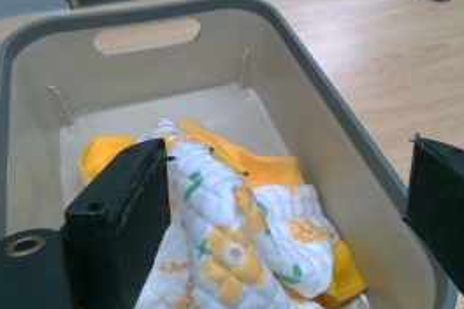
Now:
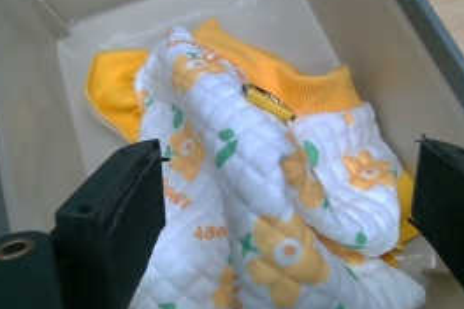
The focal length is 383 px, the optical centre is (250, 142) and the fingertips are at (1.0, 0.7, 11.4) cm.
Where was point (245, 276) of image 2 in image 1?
[199, 275]
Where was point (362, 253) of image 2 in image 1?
[300, 293]
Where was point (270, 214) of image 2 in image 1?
[223, 224]
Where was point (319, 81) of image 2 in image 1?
[271, 161]
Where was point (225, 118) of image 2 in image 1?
[195, 166]
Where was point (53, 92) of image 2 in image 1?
[51, 163]
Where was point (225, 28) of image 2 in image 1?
[201, 125]
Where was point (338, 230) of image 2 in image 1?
[277, 258]
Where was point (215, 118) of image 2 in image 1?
[187, 167]
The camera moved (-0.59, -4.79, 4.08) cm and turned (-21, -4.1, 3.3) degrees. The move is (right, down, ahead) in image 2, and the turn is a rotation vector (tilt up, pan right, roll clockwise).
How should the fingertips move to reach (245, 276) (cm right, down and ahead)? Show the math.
Match in image 1: (199, 275)
Lens distortion: small
With the camera's turn undone = (199, 275) rotated by (21, 4.1, -3.3) degrees = (232, 131)
Shift in y = 131 - 276 = -145 px
Pixels from centre = 131 - 142 = -11 px
Depth = (focal length * move down - pixels from centre * move ahead) / shift = (383 * (-4.79) - (-11) * 4.08) / (-145) = (-1834.57 - (-44.88)) / (-145) = -1789.69 / (-145) = 12.3 cm
Right of the camera = (x - centre x) * depth / focal length = (245 - 250) * 12.3 / 383 = -0.2 cm
Down from the camera = (y - centre y) * depth / focal length = (276 - 142) * 12.3 / 383 = 4.3 cm
From the fingertips = (right, down, depth) - fingertips = (-0.2, 4.3, 12.3) - (1.0, 0.7, 11.4) = (-1.2, 3.6, 0.9) cm
Between the fingers? no
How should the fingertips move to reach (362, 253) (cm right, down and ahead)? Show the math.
Match in image 1: (300, 293)
Lens distortion: small
With the camera's turn undone = (300, 293) rotated by (21, 4.1, -3.3) degrees = (328, 143)
Shift in y = 143 - 253 = -110 px
Pixels from centre = 143 - 142 = 1 px
Depth = (focal length * move down - pixels from centre * move ahead) / shift = (383 * (-4.79) - 1 * 4.08) / (-110) = (-1834.57 - 4.08) / (-110) = -1838.65 / (-110) = 16.7 cm
Right of the camera = (x - centre x) * depth / focal length = (362 - 250) * 16.7 / 383 = 4.9 cm
Down from the camera = (y - centre y) * depth / focal length = (253 - 142) * 16.7 / 383 = 4.8 cm
From the fingertips = (right, down, depth) - fingertips = (4.9, 4.8, 16.7) - (1.0, 0.7, 11.4) = (3.9, 4.1, 5.3) cm
Between the fingers? no
